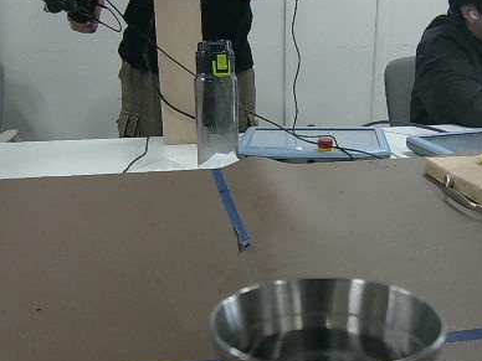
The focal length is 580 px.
The bottle at [215, 86], length end to end?
[A] 10.0 cm
[B] 17.3 cm
[C] 5.8 cm
[D] 3.4 cm
B
Any idea how wide the bottle at [215, 86] is?
[A] 24.0 cm
[B] 10.3 cm
[C] 15.7 cm
[D] 6.7 cm
D
